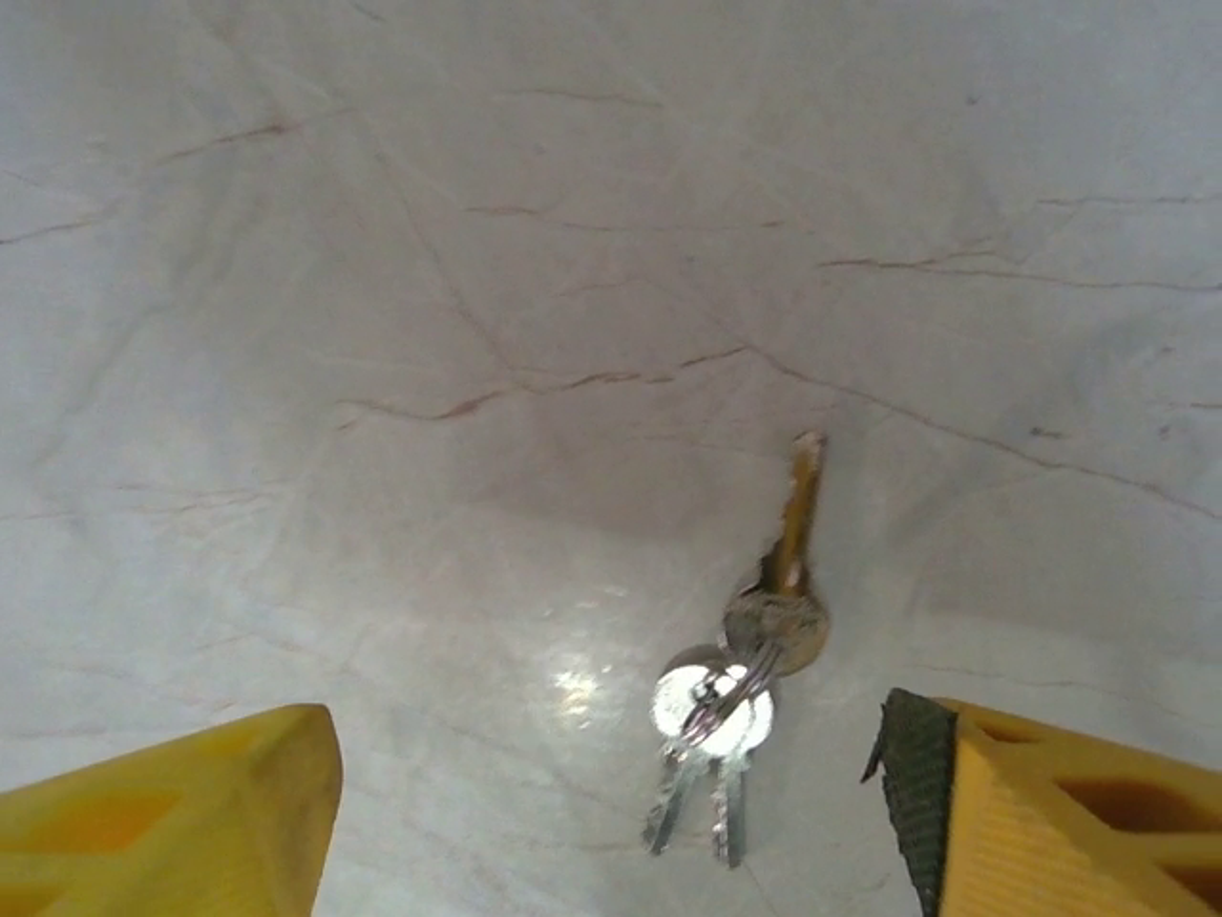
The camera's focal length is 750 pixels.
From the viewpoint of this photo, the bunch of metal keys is 4.8 inches away.
